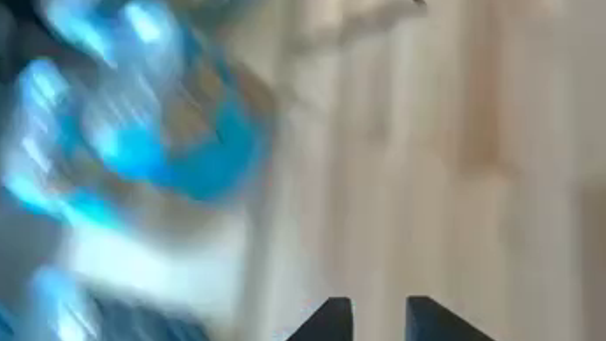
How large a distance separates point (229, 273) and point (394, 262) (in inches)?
7.17

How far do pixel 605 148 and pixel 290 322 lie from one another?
264 mm

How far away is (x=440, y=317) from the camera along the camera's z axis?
0.303 ft

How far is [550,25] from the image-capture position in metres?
0.398

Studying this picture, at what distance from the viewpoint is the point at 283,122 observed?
1.835 feet

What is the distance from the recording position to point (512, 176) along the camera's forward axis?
1.219ft

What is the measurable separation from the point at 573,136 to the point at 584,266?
0.281ft

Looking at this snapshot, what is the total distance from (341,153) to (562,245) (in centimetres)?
20.9

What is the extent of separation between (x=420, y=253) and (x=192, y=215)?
287 mm

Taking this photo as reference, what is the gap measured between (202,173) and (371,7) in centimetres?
30.2

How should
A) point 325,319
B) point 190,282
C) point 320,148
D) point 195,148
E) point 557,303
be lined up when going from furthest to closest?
1. point 190,282
2. point 320,148
3. point 557,303
4. point 195,148
5. point 325,319

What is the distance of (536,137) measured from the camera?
37.1cm

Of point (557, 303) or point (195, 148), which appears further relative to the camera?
point (557, 303)

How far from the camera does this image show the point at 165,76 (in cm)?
28.0

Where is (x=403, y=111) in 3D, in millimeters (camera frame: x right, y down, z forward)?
(81, -46, 461)

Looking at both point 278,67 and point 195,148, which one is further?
point 278,67

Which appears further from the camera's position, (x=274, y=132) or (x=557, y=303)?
(x=274, y=132)

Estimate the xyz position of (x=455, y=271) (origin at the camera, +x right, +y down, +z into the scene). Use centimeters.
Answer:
(10.3, 6.8, 37.2)

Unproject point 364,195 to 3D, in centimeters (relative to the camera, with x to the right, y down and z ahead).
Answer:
(4.9, 2.1, 45.3)

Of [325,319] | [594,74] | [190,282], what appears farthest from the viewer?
[190,282]

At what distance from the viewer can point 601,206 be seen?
1.064ft

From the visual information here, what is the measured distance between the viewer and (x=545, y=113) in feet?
1.227

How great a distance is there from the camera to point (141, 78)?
0.983 ft
